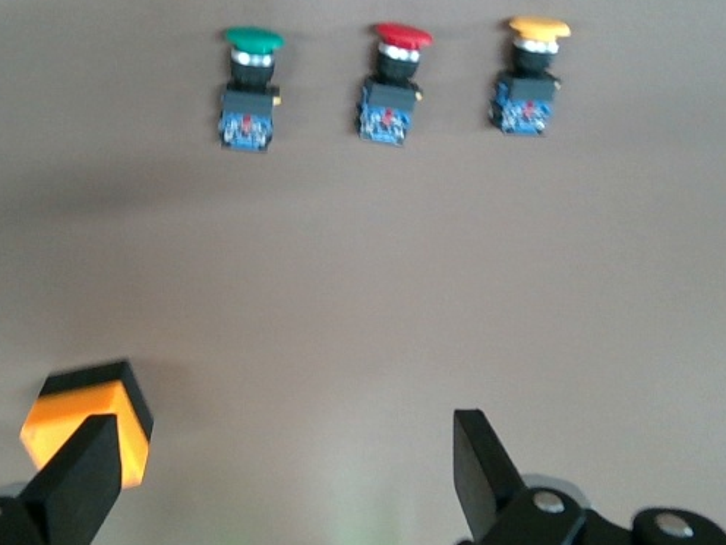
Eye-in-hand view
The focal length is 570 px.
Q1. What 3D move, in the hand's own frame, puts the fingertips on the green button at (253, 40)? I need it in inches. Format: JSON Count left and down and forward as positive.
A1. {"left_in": 1.2, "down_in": -5.8, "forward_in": 8.3}

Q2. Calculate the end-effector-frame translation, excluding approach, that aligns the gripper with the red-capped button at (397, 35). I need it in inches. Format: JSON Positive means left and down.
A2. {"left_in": -2.4, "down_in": -5.9}

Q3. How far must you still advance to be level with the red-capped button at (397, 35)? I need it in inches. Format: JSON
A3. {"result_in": 8.7}

